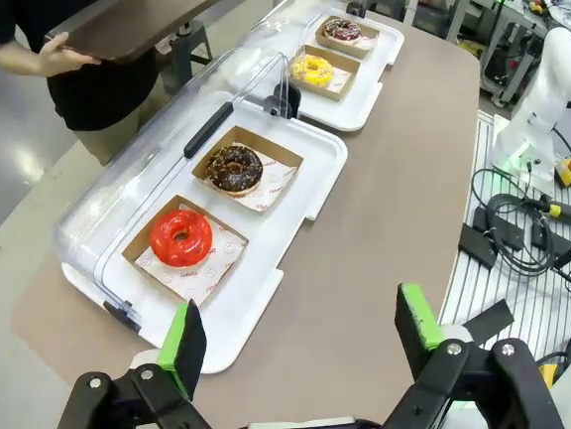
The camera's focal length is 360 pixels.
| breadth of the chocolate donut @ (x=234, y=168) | 9 cm. |
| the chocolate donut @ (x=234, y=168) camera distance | 59 cm. |
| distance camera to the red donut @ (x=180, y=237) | 52 cm. |
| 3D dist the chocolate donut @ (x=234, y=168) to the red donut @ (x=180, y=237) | 15 cm. |
